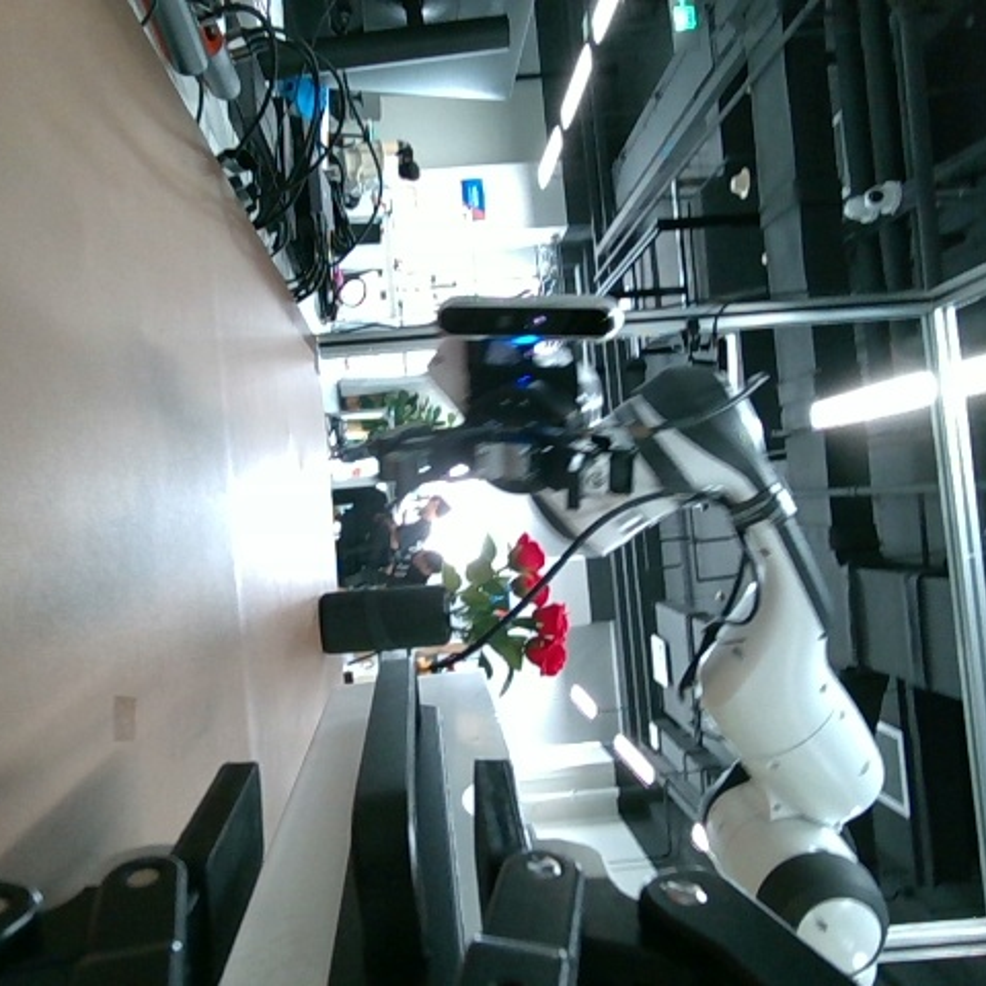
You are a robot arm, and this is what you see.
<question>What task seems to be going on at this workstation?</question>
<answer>Robot arms seem to be set up for handling things on a table, though the exact task isn't clear.</answer>
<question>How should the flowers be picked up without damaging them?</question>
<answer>Grip them gently by the stems or lift their container, keeping pressure off the petals.</answer>
<question>The spot seen at (387, 781) is how far from the camera? Round it.</question>
<answer>~0.17 m</answer>
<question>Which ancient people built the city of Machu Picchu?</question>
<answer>The Inca built Machu Picchu in the 15th century.</answer>
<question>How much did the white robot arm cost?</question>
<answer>The photo can't tell us its price.</answer>
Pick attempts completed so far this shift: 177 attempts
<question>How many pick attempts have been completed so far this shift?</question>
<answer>177 attempts</answer>
